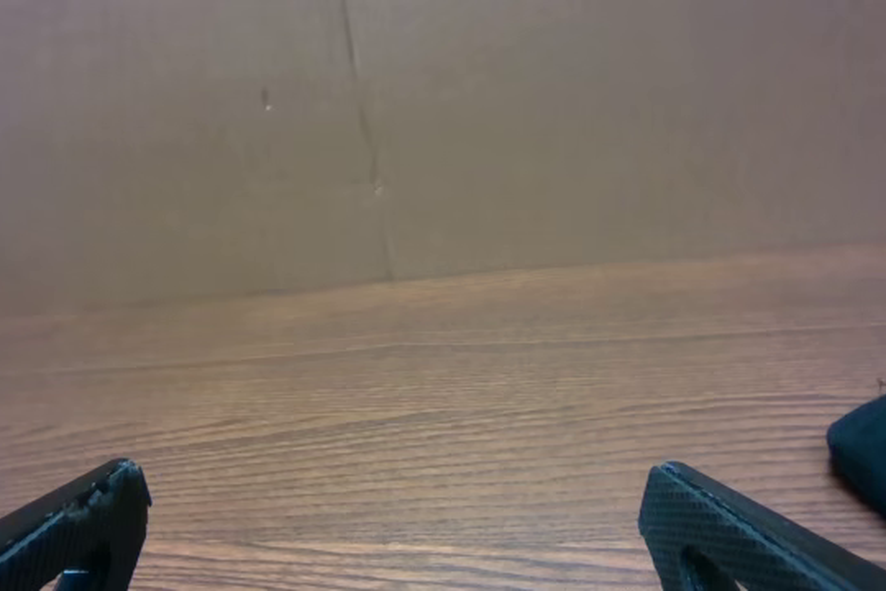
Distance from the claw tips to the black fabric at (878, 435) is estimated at 32.7 cm.
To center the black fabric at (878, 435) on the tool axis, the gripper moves 26.1 cm to the right and 11.7 cm down.
